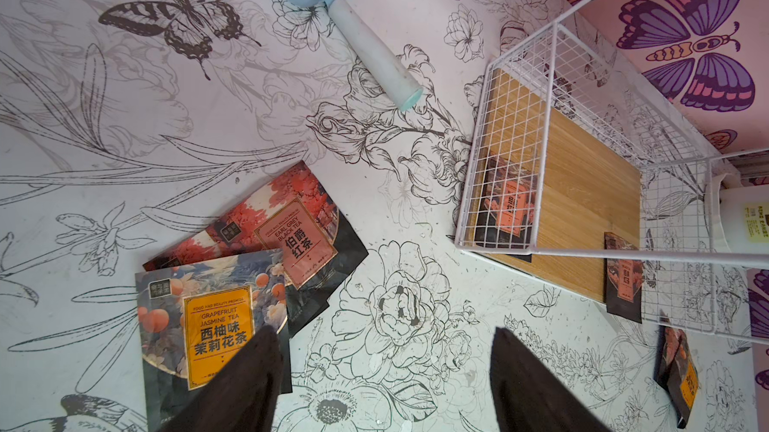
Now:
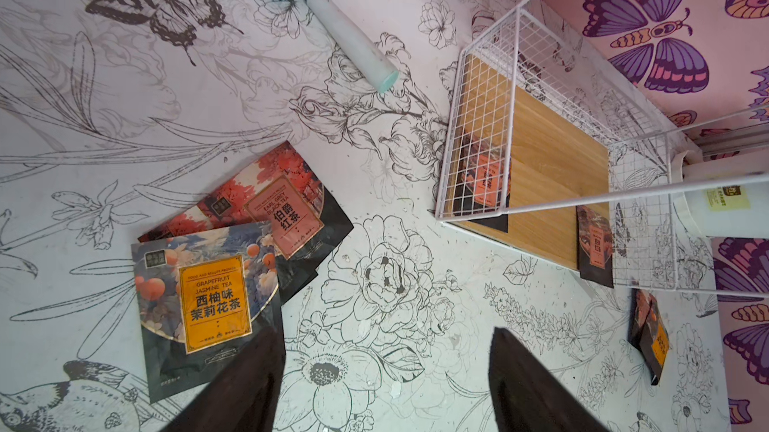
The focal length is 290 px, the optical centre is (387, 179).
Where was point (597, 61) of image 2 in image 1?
[631, 75]
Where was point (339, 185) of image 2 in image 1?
[354, 208]
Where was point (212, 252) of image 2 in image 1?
[220, 282]
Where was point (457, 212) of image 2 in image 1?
[479, 242]
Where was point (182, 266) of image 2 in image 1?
[187, 296]
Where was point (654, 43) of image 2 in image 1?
[696, 57]
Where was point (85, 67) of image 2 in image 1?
[96, 81]
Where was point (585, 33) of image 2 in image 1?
[619, 45]
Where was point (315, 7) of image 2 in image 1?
[337, 18]
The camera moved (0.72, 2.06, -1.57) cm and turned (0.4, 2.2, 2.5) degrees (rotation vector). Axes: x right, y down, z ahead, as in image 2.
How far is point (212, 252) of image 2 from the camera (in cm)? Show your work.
Same point in image 1: (220, 282)
Lens distortion: small
Corrected for the turn = (220, 282) rotated by (-0.4, -2.2, -2.5) degrees = (209, 294)
Disparity in y = 294 - 252 = 42 px
Pixels from centre = 294 - 179 = 115 px
Depth = (focal length * move down - pixels from centre * move ahead) / disparity = (290 * 2.06 - 115 * (-1.57)) / 42 = (597.4 - (-180.55)) / 42 = 777.95 / 42 = 18.5 cm
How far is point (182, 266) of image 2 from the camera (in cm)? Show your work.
Same point in image 1: (187, 296)
Lens distortion: small
Corrected for the turn = (187, 296) rotated by (-0.4, -2.2, -2.5) degrees = (175, 311)
Disparity in y = 311 - 266 = 45 px
Pixels from centre = 311 - 179 = 132 px
Depth = (focal length * move down - pixels from centre * move ahead) / disparity = (290 * 2.06 - 132 * (-1.57)) / 45 = (597.4 - (-207.24)) / 45 = 804.64 / 45 = 17.9 cm
